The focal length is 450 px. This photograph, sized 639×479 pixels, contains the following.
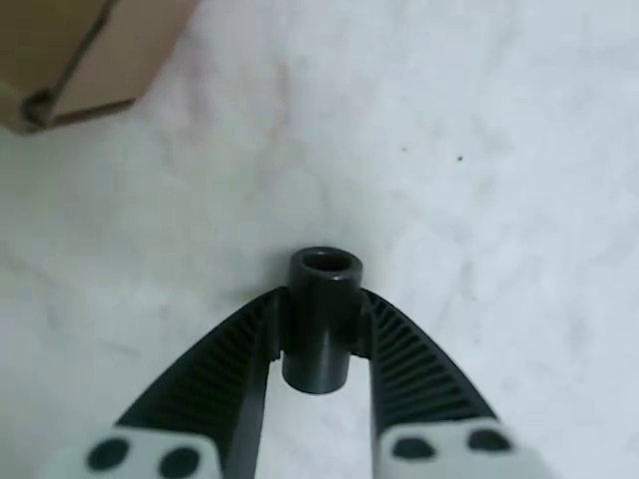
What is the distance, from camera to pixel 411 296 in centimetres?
12.9

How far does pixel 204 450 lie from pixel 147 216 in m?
0.07

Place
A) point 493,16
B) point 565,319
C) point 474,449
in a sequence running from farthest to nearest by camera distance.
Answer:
point 565,319
point 493,16
point 474,449

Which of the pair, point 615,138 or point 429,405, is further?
point 615,138

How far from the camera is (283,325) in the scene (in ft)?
0.40

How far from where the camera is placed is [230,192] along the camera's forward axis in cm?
11.8

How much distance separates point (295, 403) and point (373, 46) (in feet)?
0.35

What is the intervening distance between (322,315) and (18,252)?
88mm

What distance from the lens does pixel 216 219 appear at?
0.398 ft

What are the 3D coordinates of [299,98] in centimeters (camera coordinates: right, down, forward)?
(-0.7, -3.4, 10.9)

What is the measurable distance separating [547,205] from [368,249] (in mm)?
48

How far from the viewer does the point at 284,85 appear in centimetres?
10.8

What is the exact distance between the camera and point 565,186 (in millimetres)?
116

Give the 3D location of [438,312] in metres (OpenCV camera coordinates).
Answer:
(0.032, 0.021, 0.131)

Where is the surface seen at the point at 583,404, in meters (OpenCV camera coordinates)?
(0.081, 0.053, 0.144)

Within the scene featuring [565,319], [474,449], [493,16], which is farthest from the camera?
[565,319]

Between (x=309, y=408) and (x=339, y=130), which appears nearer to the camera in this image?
(x=339, y=130)

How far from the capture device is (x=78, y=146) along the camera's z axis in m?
0.12

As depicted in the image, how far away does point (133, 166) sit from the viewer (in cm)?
11.6

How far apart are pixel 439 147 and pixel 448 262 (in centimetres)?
3.2

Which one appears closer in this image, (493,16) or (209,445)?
(209,445)

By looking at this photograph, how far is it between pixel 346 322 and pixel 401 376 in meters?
0.03

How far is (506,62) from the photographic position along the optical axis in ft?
0.35
